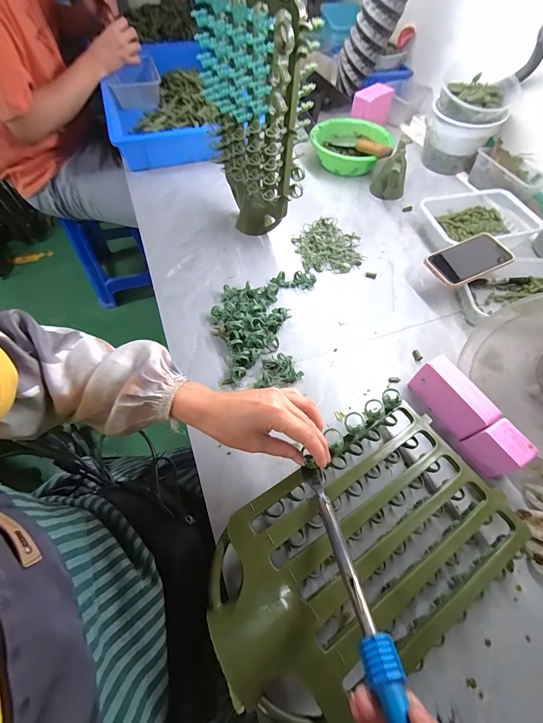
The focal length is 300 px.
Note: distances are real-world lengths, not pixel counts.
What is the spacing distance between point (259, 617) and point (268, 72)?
2.136 feet

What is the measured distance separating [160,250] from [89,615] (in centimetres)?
58.6

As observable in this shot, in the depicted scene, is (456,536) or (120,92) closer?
(456,536)

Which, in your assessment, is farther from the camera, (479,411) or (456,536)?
(479,411)

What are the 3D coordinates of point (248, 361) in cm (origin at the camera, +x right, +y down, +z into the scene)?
(-3.7, 0.2, 47.8)

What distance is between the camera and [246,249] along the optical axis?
2.085 feet

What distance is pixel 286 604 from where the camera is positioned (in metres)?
0.284

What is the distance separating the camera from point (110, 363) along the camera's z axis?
31.1 centimetres

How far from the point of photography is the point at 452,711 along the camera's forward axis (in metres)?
0.284

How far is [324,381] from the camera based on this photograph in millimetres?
482

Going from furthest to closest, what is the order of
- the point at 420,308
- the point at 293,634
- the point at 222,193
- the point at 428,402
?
the point at 222,193, the point at 420,308, the point at 428,402, the point at 293,634

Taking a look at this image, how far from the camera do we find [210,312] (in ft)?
1.770

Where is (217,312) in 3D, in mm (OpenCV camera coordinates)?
(-94, -85, 532)

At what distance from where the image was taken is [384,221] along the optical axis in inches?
27.67

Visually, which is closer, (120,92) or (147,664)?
(147,664)

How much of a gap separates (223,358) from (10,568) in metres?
0.347

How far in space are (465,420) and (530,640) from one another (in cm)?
24.4

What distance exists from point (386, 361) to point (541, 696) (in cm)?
40.9

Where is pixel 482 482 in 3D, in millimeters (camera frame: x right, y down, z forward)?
(252, 146, 355)

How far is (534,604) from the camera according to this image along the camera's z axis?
34.3 centimetres

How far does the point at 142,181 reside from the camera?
2.447 feet

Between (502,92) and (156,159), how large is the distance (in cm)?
82.5

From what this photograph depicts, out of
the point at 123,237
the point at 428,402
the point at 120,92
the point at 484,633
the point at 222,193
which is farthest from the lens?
the point at 123,237
